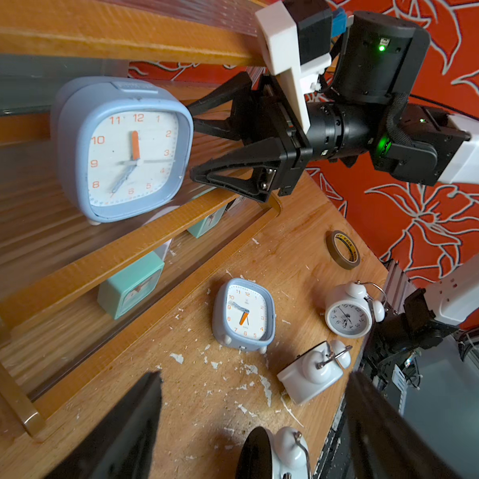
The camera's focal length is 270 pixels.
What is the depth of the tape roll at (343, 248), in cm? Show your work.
Real size ≈ 9.9 cm
Edges: (332, 231), (352, 268)
Apparent size = √((352 - 332)² + (268 - 231)²) = 42 px
Distance from the camera = focal length · real size / apparent size = 270 · 9.9 / 42 = 63.6 cm
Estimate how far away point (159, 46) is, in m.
0.128
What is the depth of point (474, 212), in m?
0.693
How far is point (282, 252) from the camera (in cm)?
56.1
